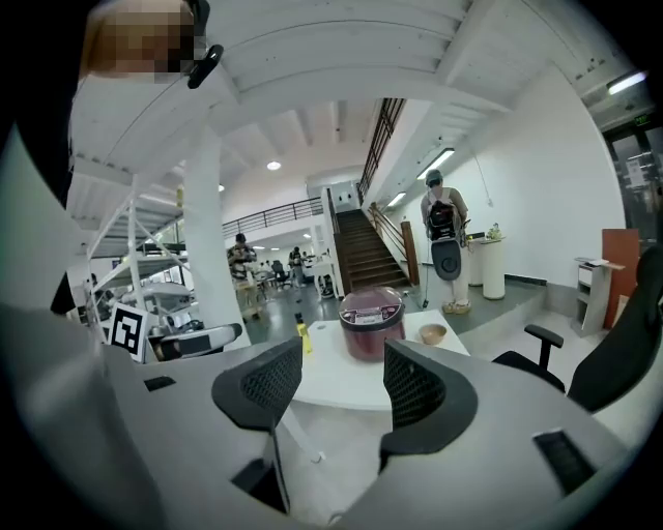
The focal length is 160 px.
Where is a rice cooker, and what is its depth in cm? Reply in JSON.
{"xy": [371, 314], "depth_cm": 49.7}
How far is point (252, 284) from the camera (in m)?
2.27
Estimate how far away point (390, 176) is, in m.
3.03
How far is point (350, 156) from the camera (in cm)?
659.6
